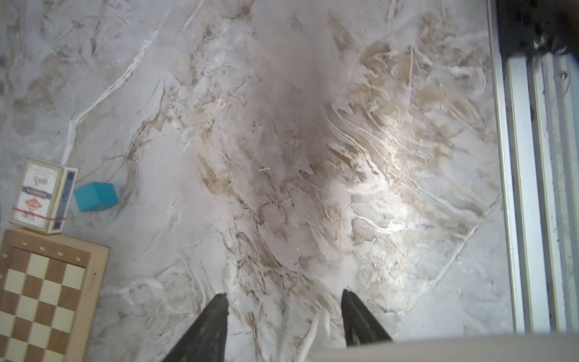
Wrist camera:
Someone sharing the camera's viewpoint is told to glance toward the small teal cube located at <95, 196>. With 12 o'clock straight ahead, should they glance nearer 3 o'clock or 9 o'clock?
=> 9 o'clock
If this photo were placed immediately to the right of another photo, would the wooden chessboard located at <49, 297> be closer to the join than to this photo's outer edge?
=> yes
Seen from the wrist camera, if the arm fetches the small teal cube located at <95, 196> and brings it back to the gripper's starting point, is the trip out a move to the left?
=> yes
